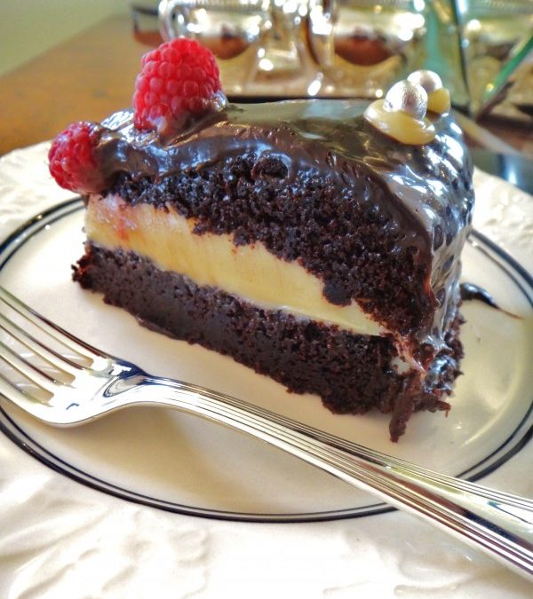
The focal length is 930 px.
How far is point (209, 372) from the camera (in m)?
0.251
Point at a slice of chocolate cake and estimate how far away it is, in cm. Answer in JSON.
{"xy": [284, 232], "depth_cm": 23.1}
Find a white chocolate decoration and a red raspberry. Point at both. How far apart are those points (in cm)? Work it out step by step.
White chocolate decoration: at (402, 114), depth ≈ 22.1 cm
Red raspberry: at (176, 86), depth ≈ 23.2 cm
Offset across the image ≈ 5.5 cm
Depth offset = 23.2 - 22.1 = 1.1 cm
Straight-line distance = √(offset across the image² + depth offset²) = √(5.5² + 1.1²) = 5.6 cm
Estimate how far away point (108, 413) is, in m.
0.221
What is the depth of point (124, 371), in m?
0.232
